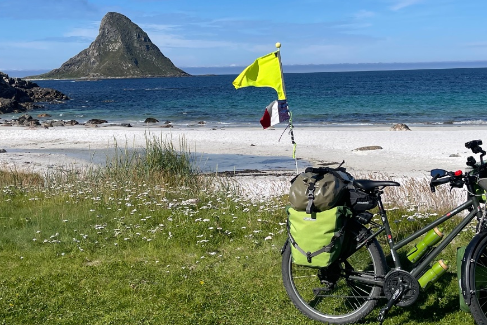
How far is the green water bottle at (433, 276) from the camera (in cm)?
447.7
